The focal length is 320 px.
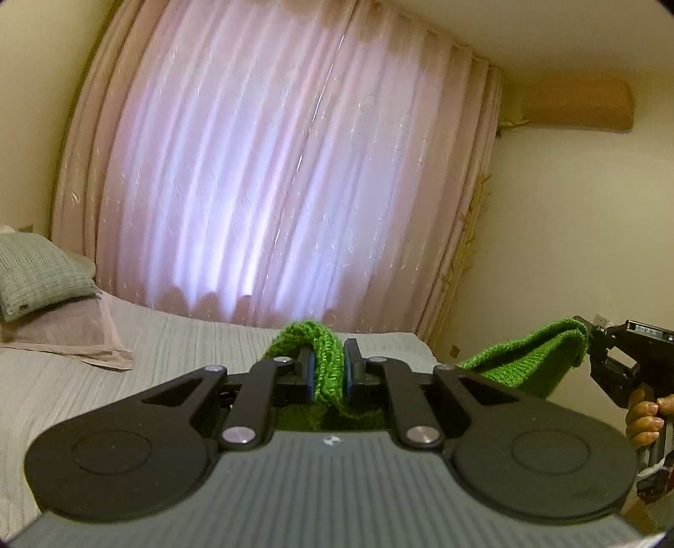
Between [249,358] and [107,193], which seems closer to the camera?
[249,358]

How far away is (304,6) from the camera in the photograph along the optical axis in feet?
4.778

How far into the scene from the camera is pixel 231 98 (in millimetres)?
1527

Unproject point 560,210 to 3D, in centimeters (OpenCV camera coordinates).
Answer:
(155.0, -43.1, 169.7)

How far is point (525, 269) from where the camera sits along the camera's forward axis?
1901 mm

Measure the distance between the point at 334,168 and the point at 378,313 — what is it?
3.176ft

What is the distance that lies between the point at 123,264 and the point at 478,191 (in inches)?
98.20

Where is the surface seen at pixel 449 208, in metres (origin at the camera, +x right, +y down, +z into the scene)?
(0.821, -0.459, 2.067)

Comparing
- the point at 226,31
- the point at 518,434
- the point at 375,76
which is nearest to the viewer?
the point at 518,434

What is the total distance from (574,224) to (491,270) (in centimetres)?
74.9

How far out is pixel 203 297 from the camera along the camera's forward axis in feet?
5.837

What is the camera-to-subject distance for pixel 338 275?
1910 millimetres

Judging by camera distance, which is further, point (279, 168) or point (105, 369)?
point (279, 168)

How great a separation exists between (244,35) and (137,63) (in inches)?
27.08

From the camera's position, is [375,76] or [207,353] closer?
[207,353]

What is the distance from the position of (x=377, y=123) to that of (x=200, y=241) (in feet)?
4.199

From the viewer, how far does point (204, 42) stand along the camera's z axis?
4.513 feet

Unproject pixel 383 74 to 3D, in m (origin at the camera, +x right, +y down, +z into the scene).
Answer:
(0.333, -1.287, 1.724)

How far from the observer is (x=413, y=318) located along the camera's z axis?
2.199 meters

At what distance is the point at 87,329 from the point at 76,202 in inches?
46.56

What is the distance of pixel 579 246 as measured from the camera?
154.1cm

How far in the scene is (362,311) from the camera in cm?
201.7

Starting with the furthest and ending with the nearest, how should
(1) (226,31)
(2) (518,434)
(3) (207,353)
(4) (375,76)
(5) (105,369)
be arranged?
(4) (375,76) > (1) (226,31) > (3) (207,353) > (5) (105,369) > (2) (518,434)
